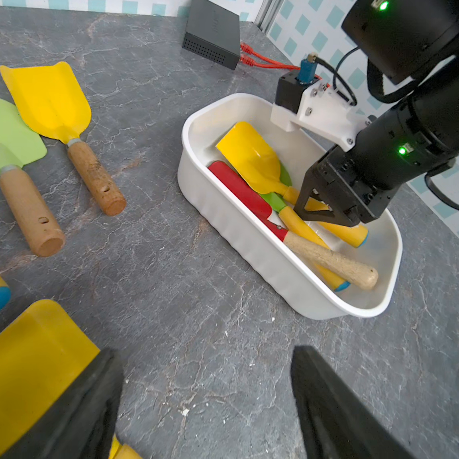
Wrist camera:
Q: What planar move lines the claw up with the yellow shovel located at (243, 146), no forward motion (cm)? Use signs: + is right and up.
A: [5.1, 0.5]
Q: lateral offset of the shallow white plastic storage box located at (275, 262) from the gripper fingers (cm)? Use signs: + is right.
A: 6.6
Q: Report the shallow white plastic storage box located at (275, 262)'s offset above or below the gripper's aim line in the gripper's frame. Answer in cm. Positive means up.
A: -6.2
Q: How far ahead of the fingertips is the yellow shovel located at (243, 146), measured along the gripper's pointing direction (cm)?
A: 27.4
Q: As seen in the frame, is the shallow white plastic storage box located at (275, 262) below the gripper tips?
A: no
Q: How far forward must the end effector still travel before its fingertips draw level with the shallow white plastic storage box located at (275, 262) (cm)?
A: 13.8
